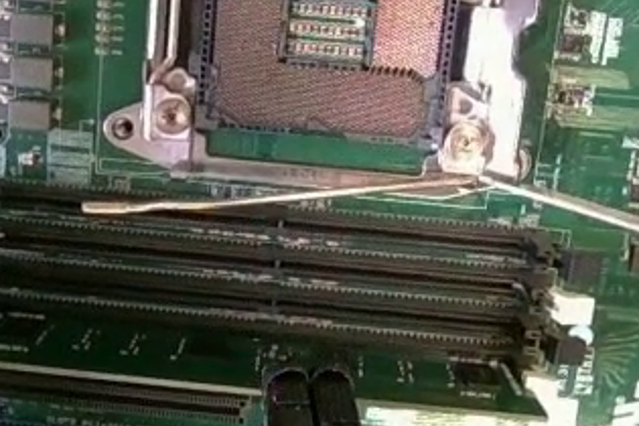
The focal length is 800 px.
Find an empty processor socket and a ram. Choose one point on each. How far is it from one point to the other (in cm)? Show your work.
Empty processor socket: at (323, 29), depth ≈ 18.7 cm
Ram: at (214, 358), depth ≈ 18.8 cm
Difference across the image ≈ 8.1 cm
Depth difference = 18.8 − 18.7 = 0.1 cm
Total distance = √(difference across the image² + depth difference²) = √(8.1² + 0.1²) = 8.1 cm
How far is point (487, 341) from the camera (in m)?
0.197
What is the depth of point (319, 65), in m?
0.188
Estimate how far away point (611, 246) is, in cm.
19.4
